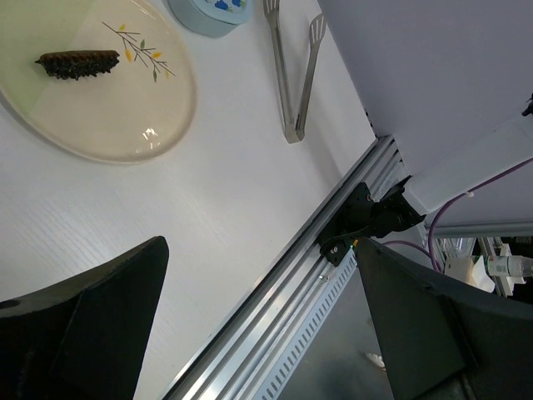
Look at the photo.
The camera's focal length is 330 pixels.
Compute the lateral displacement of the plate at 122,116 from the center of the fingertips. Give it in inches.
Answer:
left 6.3in
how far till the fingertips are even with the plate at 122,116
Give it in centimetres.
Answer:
~22.1cm
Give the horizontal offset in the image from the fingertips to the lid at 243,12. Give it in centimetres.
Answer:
left 3.3cm
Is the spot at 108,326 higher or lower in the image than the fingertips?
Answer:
lower
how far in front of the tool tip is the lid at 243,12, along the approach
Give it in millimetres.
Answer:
~398mm
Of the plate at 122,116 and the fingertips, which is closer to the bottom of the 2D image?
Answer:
the fingertips
